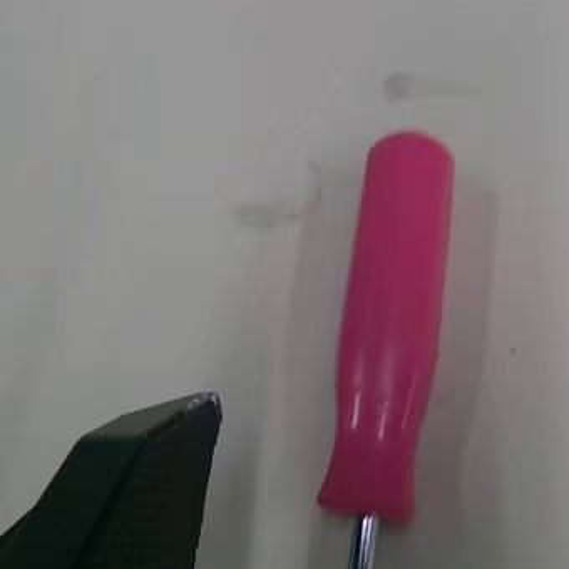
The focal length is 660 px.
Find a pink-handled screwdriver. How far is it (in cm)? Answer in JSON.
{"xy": [384, 330], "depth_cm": 13.0}
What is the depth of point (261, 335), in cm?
14.5
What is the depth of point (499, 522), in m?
0.125
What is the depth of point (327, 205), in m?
0.159
